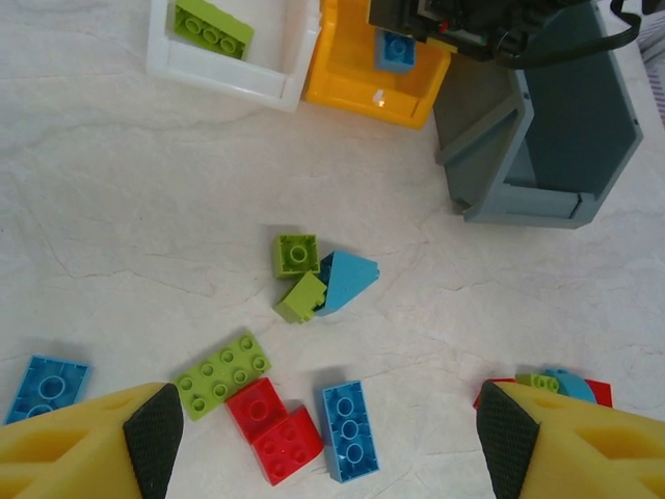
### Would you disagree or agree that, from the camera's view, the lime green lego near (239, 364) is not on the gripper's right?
agree

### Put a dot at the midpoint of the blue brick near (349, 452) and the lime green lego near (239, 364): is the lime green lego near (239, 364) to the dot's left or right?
left

